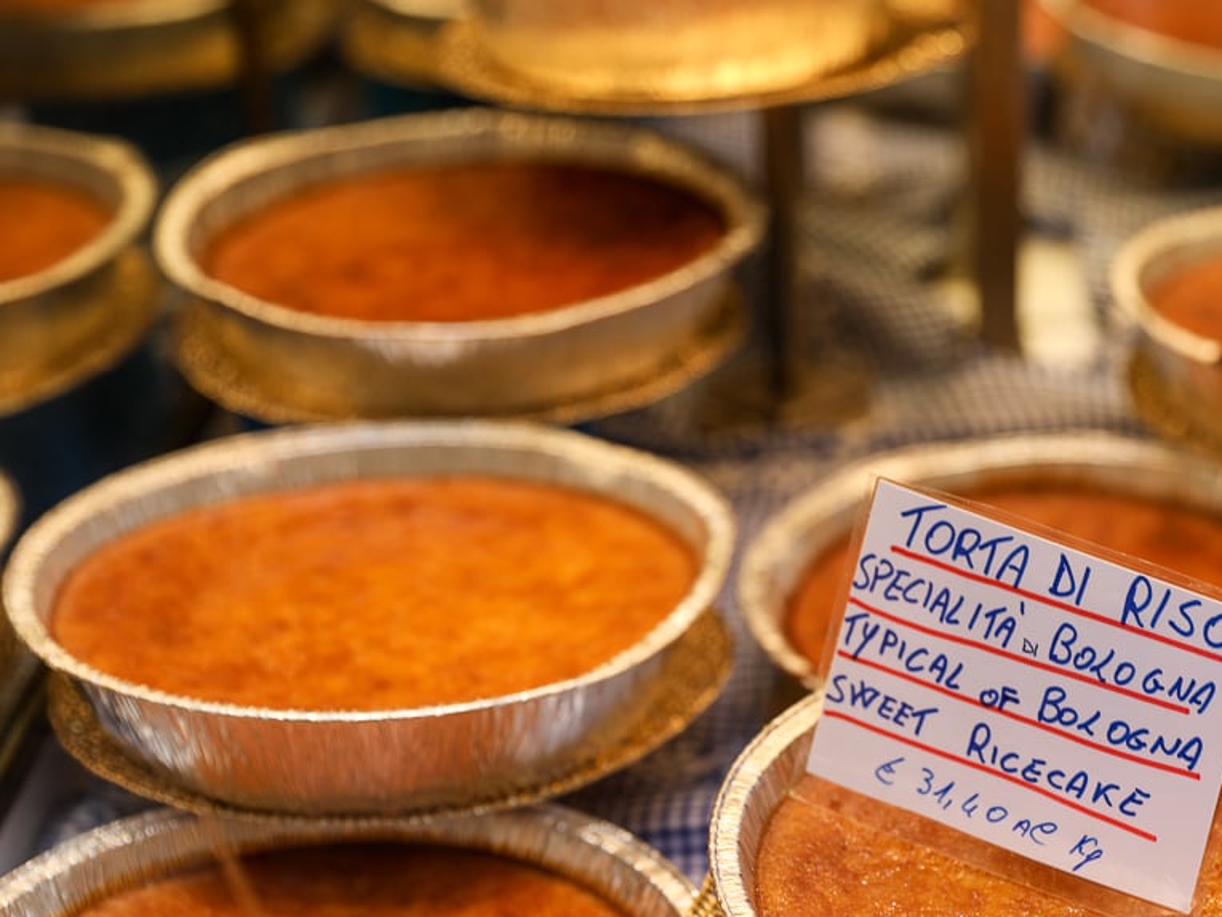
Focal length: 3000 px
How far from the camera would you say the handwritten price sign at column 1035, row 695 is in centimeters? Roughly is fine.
79 cm.

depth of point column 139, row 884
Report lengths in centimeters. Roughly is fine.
90 cm.

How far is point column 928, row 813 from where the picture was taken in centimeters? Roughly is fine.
81 cm.

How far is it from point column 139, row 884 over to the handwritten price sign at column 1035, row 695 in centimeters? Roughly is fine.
29 cm.

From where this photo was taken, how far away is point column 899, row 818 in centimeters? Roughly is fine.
83 cm.

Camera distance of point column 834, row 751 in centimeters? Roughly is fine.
81 cm.

